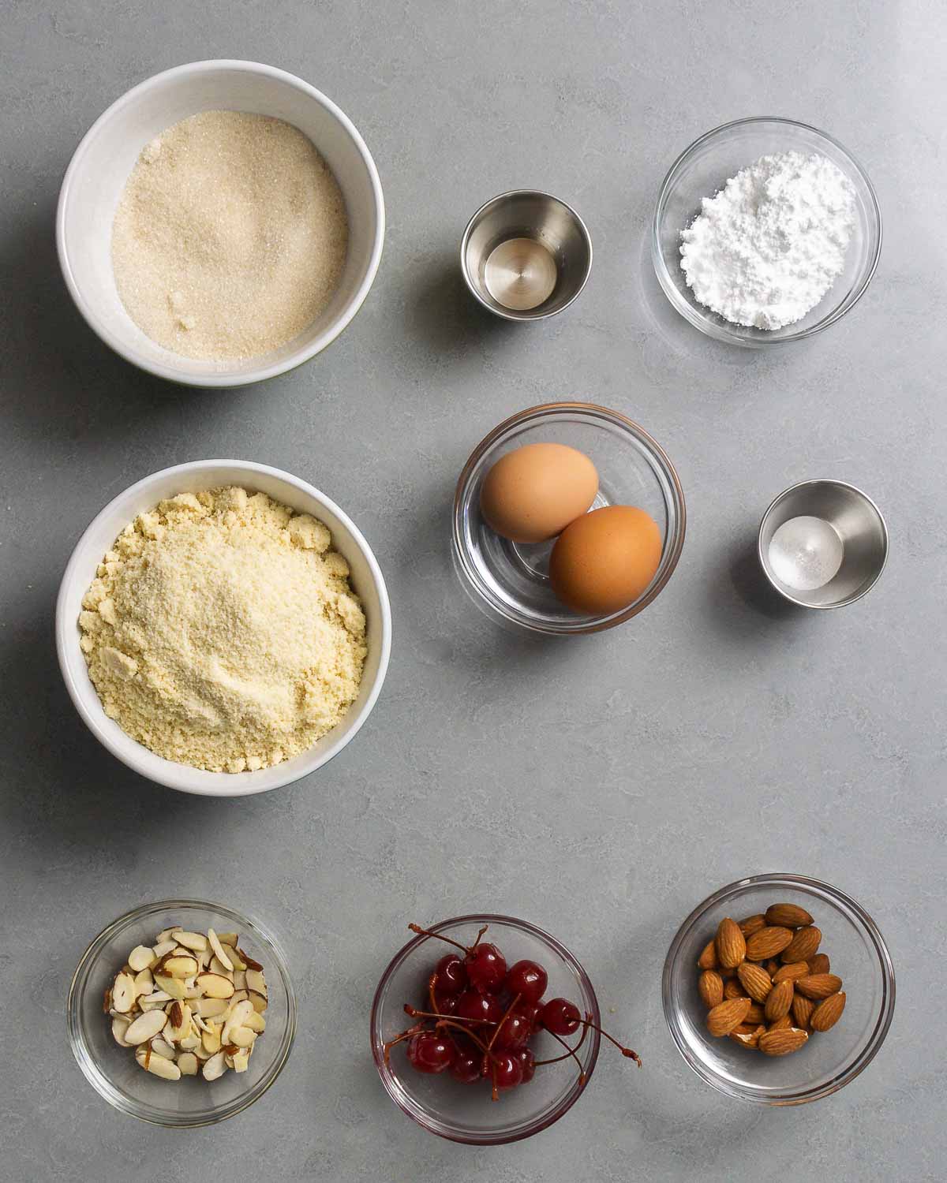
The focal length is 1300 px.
Prompt: Any idea how wide the white bowl of almond flour at (224, 628) is (inches)? Tell me briefly.
Response: The white bowl of almond flour at (224, 628) is roughly 5.8 in across.

